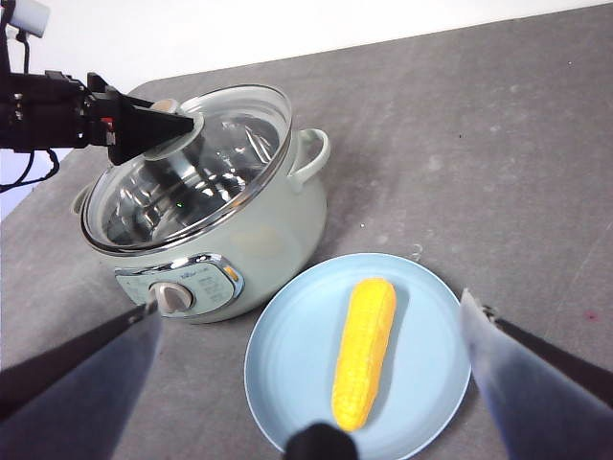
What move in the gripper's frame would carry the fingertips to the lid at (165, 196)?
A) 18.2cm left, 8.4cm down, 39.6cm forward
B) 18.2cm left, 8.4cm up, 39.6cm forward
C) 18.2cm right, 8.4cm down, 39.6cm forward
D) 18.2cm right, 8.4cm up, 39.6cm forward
A)
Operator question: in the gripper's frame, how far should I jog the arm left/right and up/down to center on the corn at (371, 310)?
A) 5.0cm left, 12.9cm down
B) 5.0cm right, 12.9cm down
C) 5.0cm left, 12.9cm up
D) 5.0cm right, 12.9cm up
B)
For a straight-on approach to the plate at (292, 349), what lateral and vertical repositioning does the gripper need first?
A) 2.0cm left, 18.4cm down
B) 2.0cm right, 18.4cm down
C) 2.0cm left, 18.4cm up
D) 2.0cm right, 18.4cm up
A)
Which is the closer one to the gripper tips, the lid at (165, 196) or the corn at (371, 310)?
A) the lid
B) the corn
B)
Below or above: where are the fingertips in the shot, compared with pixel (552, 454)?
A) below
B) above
B)
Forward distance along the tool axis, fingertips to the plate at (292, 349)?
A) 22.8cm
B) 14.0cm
A)
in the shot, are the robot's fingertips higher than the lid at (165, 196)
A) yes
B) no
B)
